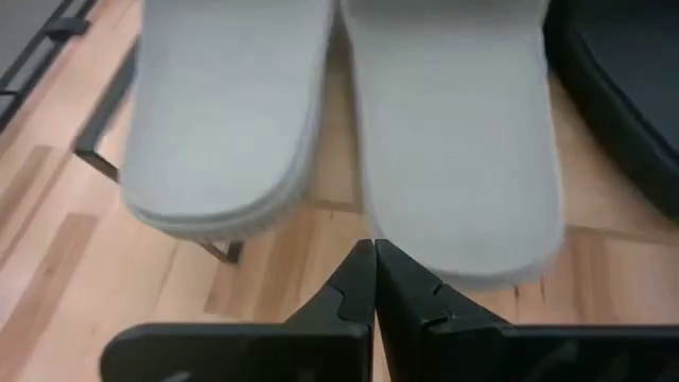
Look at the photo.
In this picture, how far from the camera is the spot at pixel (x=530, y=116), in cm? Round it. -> About 15 centimeters
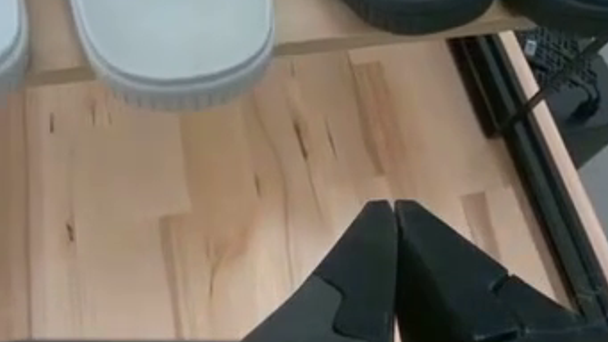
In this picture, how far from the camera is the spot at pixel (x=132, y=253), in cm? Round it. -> About 36 centimeters
